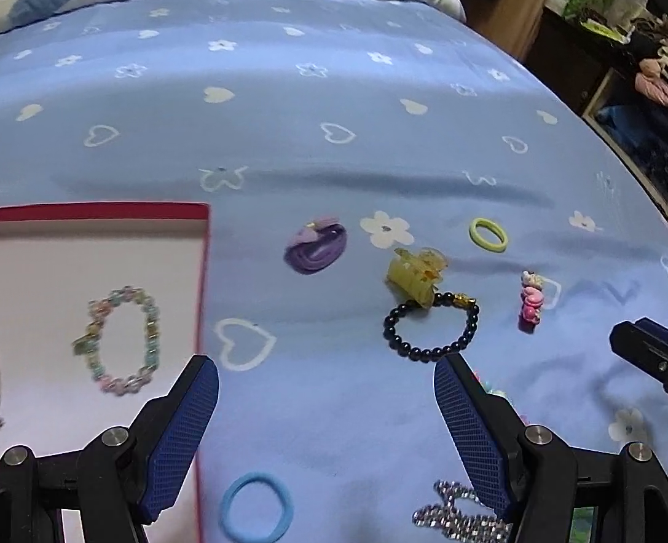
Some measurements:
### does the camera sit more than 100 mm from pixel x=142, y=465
No.

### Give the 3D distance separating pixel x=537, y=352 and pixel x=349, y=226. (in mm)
178

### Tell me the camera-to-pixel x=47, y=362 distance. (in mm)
183

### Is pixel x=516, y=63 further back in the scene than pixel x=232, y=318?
Yes.

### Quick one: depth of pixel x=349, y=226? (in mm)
301

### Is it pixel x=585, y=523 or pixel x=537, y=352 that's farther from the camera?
pixel x=537, y=352

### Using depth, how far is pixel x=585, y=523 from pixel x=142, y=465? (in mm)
255

